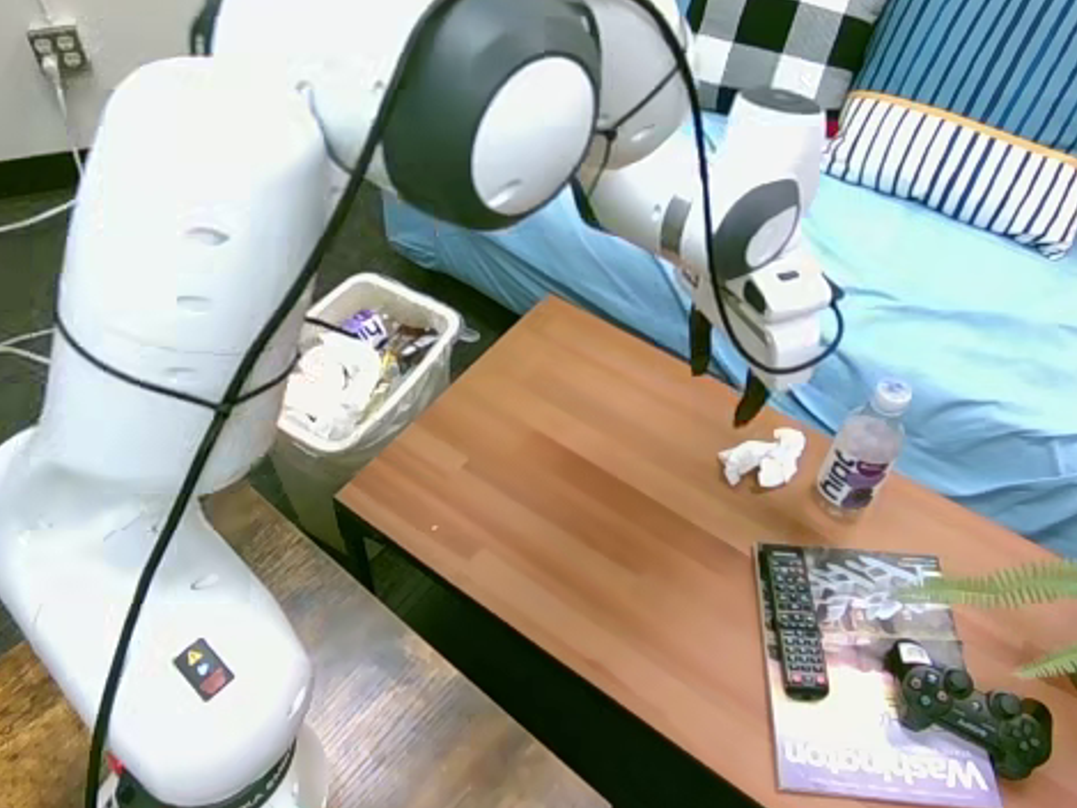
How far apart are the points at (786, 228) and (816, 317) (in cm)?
11.1
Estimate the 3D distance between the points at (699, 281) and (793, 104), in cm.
23.6
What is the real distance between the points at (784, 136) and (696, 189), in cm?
8.6
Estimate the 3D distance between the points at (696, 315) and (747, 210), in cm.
27.5
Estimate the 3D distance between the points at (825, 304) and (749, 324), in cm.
7.6
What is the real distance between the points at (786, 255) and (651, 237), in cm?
14.5
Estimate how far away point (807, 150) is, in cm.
72.9
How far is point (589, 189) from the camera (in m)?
0.751
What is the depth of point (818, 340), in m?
0.800
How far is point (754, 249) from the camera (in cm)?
71.0
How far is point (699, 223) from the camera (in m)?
0.699
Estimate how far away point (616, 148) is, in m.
0.533
